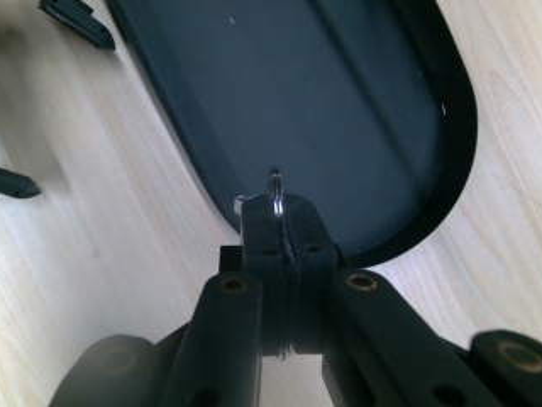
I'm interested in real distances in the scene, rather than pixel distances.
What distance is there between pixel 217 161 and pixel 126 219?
2.65 inches

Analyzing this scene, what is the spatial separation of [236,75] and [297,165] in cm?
6.6

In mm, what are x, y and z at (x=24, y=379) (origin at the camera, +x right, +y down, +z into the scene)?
(-155, 110, 218)

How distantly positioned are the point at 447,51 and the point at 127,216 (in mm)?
208

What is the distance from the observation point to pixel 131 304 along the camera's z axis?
22.4 centimetres

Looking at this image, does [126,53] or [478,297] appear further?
[478,297]

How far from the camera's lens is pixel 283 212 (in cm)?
10.7

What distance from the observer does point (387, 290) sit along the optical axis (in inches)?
2.83

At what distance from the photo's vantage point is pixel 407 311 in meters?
0.07

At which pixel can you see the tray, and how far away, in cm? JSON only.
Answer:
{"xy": [356, 102], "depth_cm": 23.0}

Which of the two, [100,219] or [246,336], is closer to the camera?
[246,336]

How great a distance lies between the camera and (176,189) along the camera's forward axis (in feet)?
0.73

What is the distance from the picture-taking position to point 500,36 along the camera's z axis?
0.784ft

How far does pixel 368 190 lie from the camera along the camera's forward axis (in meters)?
0.23

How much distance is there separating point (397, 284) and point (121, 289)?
0.571 feet

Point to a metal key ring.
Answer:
[275,187]

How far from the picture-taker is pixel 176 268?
226 millimetres

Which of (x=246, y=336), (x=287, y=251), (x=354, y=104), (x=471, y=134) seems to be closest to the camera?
(x=246, y=336)

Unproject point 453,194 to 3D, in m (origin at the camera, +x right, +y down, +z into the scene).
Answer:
(0.101, -0.005, 0.214)
